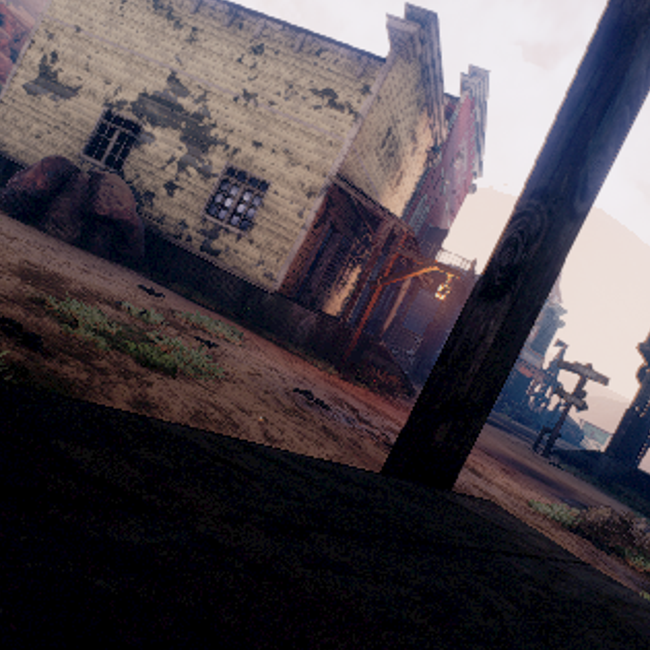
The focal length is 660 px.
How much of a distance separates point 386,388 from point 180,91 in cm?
931

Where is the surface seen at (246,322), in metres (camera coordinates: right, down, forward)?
(-1.92, -0.08, 15.81)

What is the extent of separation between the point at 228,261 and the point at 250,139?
315 cm

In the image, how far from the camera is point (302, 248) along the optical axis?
1616 centimetres

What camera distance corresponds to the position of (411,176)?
2392cm

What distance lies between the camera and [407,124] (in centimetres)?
1992

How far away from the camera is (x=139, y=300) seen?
10470mm

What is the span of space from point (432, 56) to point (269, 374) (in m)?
12.2

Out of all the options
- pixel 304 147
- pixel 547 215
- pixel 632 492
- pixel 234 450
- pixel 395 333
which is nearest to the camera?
pixel 234 450

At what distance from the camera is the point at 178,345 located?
748cm

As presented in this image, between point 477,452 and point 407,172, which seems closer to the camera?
point 477,452

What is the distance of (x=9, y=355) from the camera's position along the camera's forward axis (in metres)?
4.16

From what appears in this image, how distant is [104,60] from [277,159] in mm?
5942

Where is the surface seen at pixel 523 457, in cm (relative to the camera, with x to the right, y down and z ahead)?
(508, 337, 1783)

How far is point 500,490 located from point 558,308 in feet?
142

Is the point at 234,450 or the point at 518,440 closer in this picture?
the point at 234,450

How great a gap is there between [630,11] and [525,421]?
4336 centimetres

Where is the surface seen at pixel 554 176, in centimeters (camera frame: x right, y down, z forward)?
(53, -35, 154)

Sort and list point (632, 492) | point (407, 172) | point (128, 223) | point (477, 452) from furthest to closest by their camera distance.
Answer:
point (407, 172)
point (632, 492)
point (128, 223)
point (477, 452)

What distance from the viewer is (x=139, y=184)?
16.8 m

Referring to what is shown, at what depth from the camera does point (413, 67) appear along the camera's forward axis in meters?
17.6

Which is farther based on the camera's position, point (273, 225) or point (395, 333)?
point (395, 333)

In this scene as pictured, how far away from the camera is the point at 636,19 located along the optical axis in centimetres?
152
